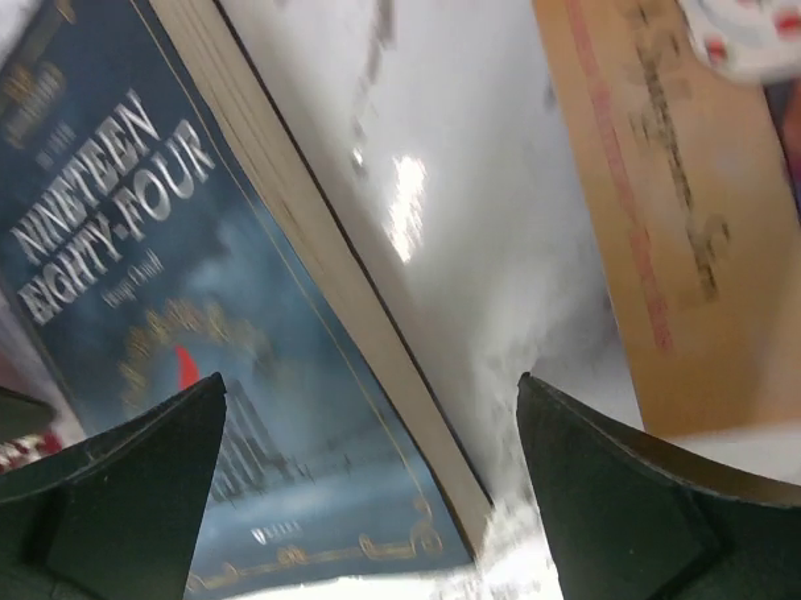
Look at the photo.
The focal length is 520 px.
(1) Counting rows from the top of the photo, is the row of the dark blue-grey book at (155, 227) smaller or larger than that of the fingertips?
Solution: smaller
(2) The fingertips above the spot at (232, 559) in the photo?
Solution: yes
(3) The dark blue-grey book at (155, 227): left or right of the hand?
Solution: left
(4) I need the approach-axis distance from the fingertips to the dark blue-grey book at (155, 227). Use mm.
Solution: 47 mm
